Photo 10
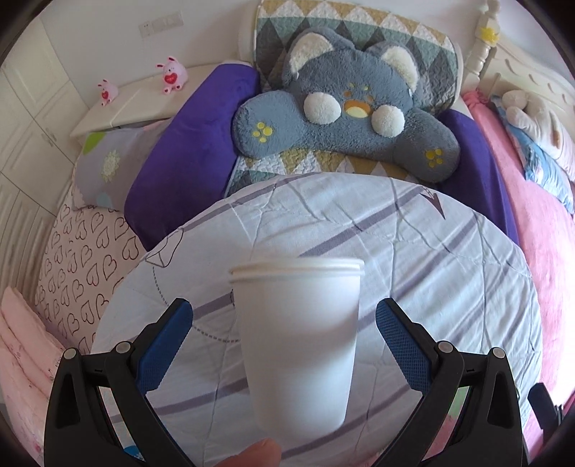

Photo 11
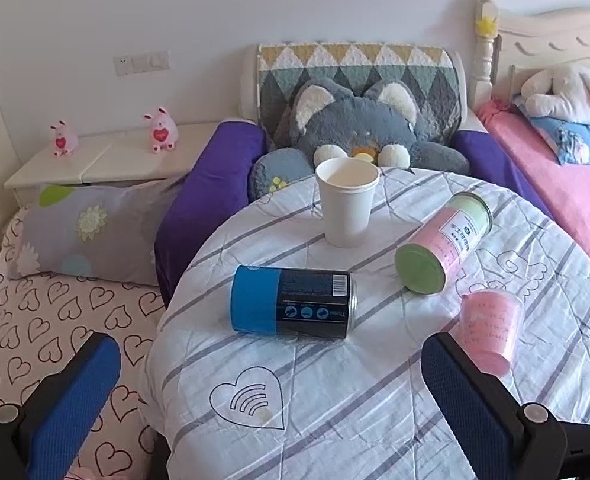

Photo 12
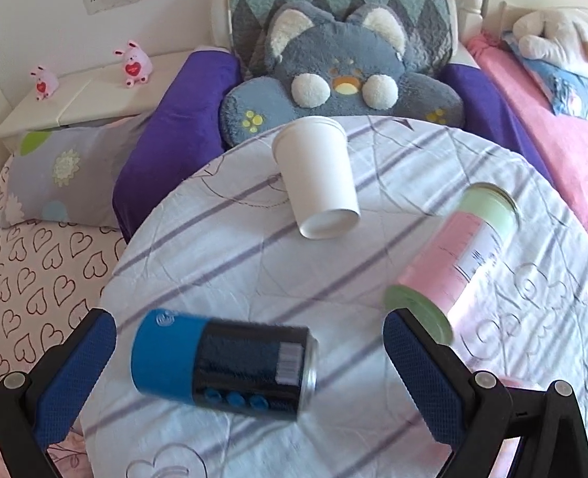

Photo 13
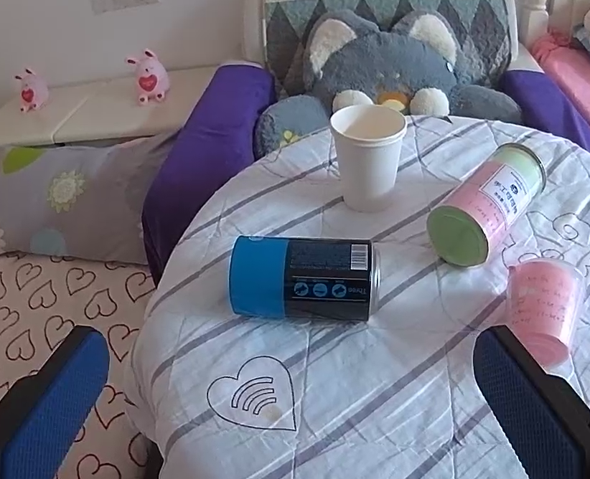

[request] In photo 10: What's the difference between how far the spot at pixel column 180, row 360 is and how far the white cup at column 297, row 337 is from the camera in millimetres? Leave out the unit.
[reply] 44
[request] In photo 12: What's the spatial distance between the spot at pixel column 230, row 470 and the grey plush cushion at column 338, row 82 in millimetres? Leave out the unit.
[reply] 786
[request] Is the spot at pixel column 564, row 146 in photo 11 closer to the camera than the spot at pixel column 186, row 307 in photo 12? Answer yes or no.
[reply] No
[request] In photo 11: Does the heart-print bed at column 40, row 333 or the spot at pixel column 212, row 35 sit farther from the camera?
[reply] spot at pixel column 212, row 35
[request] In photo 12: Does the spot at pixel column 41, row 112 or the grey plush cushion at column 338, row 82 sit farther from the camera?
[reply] spot at pixel column 41, row 112
